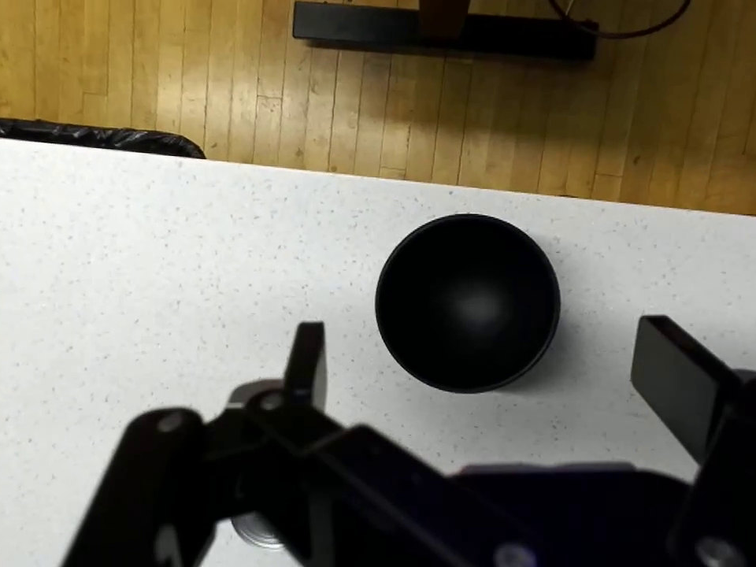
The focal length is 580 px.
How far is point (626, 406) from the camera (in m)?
0.450
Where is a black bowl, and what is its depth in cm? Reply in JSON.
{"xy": [468, 303], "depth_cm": 44.2}
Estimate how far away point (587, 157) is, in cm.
123.4
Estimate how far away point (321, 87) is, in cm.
128.5
